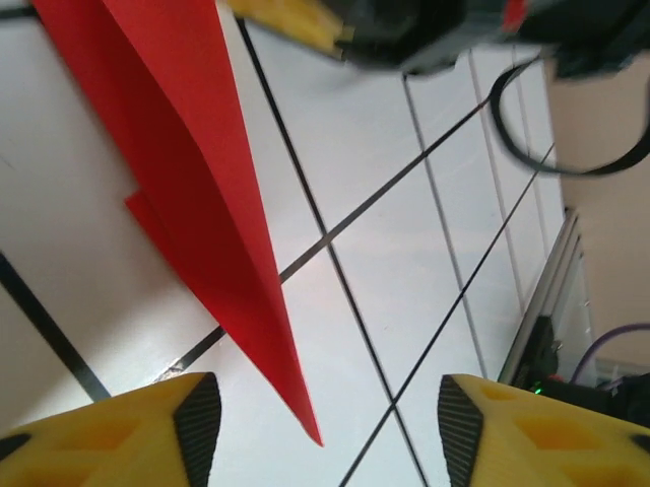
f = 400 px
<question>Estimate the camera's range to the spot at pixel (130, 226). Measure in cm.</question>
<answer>Approximately 11.3 centimetres.</answer>
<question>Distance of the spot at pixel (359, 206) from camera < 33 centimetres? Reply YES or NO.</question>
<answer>YES.</answer>
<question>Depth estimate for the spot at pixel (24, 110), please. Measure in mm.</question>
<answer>95 millimetres, roughly.</answer>
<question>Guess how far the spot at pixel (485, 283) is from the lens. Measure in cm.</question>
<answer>The camera is 30.5 centimetres from the spot at pixel (485, 283).</answer>
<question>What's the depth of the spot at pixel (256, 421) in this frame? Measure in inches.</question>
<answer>About 5.7 inches from the camera.</answer>
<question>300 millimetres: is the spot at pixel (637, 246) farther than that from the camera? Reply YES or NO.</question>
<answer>YES.</answer>
